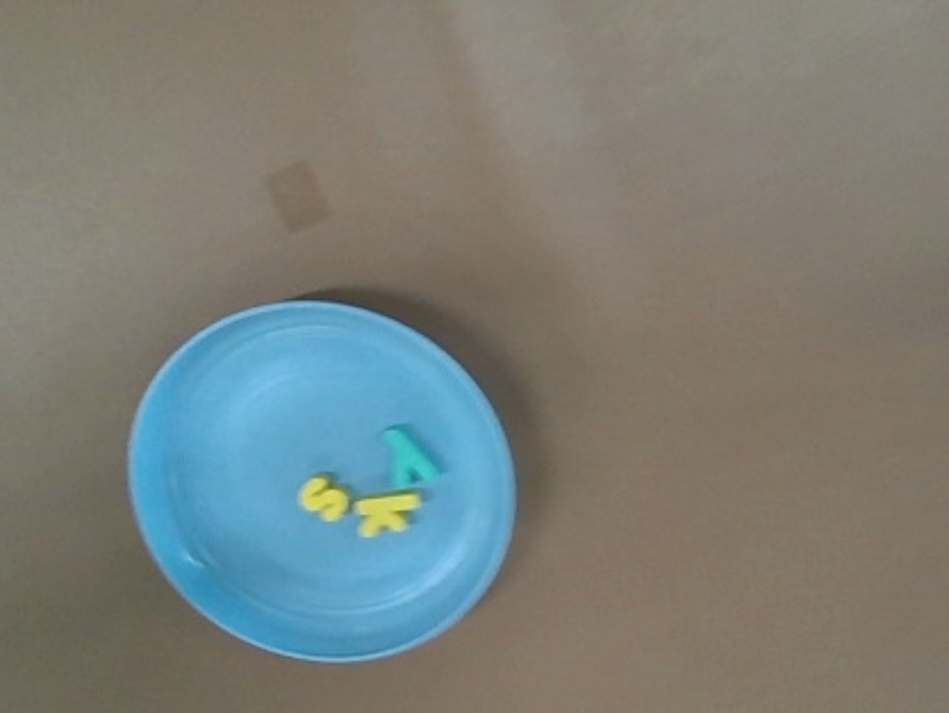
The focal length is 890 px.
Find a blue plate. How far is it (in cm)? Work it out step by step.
Location: (290, 395)
Endpoints: (130, 480), (513, 480)
Span in pixels = 513 - 130 = 383 px
Physical span: about 19.7 cm
Distance = focal length * physical span / span in pixels = 890 * 19.7 / 383 = 45.8 cm
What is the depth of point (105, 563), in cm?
49.8
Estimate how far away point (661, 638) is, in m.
0.494
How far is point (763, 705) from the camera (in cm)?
50.3
